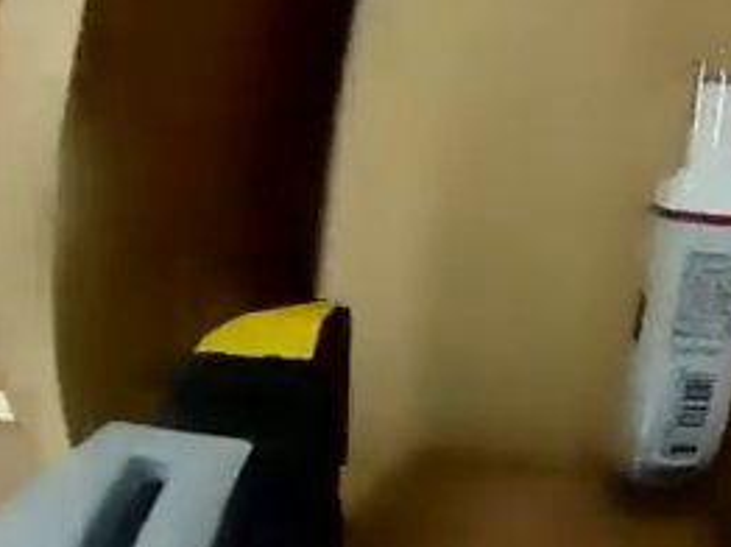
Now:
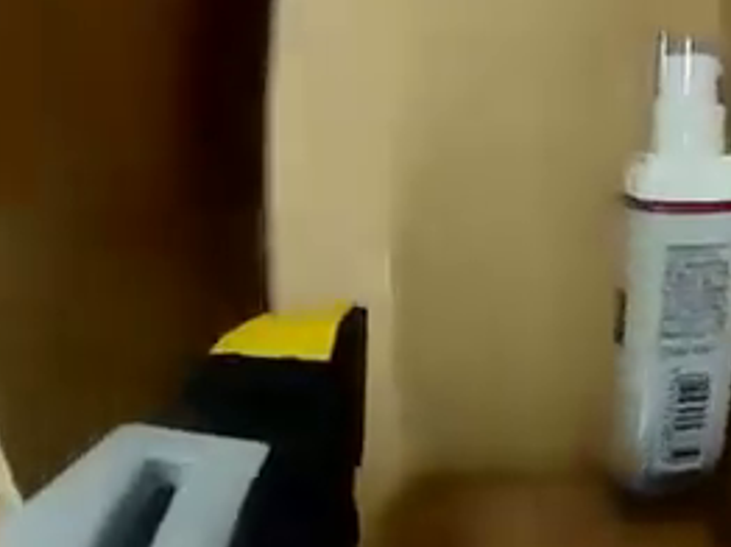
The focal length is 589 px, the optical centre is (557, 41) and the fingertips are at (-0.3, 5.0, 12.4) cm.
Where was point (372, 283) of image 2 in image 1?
[415, 267]
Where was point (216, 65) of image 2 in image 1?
[297, 61]
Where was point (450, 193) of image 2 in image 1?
[494, 193]
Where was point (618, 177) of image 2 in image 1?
[649, 188]
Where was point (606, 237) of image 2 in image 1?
[633, 241]
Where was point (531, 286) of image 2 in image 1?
[560, 279]
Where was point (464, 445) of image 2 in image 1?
[472, 425]
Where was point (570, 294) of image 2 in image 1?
[595, 290]
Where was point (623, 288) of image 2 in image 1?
[643, 288]
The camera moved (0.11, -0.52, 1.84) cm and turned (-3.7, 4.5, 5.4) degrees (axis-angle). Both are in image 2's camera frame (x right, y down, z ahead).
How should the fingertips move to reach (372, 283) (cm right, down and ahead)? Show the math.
Same point in image 1: (415, 267)
Lens distortion: too large to triangulate
Depth by eye: about 14.2 cm
Right of the camera: about -4.9 cm
Down from the camera: about 6.4 cm
Offset = (right, down, depth) - fingertips = (-4.9, 6.4, 14.2) - (-0.3, 5.0, 12.4) = (-4.6, 1.4, 1.8) cm
If I closed now, would that point be between the fingertips? no
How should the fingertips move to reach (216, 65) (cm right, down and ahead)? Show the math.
Same point in image 1: (297, 61)
Lens distortion: too large to triangulate
Depth by eye: about 13.8 cm
Right of the camera: about -9.1 cm
Down from the camera: about 0.6 cm
Offset = (right, down, depth) - fingertips = (-9.1, 0.6, 13.8) - (-0.3, 5.0, 12.4) = (-8.8, -4.4, 1.4) cm
If I closed now, would that point be between the fingertips? no
